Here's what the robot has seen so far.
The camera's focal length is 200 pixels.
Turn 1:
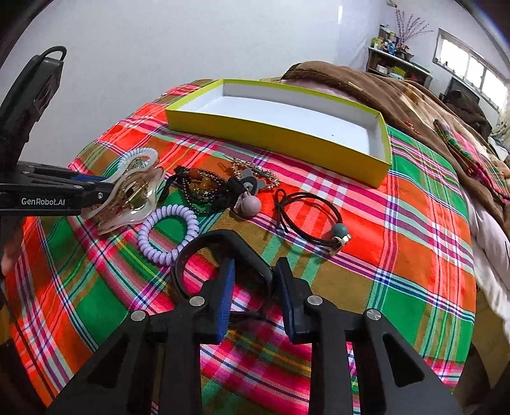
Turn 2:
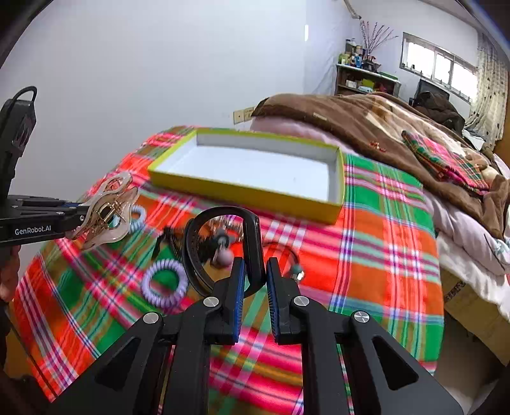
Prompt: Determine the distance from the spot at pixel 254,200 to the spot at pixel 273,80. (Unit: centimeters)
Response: approximately 137.2 cm

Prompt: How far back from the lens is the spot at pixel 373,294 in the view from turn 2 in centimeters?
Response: approximately 15.4 cm

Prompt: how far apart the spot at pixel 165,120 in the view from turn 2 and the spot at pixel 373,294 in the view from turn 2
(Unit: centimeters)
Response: approximately 107.7 cm

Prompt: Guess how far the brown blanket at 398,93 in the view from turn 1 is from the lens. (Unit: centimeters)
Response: approximately 43.4 cm

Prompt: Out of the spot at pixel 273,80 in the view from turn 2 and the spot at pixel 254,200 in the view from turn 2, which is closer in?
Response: the spot at pixel 254,200 in the view from turn 2

